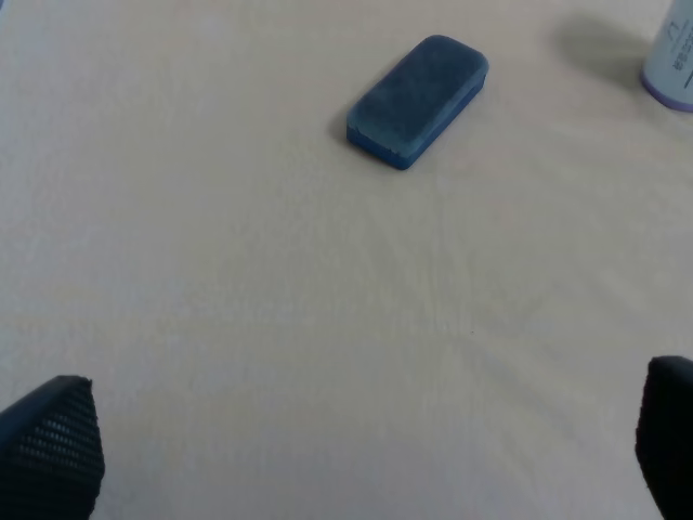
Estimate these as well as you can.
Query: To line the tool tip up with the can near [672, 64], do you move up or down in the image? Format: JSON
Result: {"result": "up"}
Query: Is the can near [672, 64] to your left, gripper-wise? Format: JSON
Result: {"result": false}
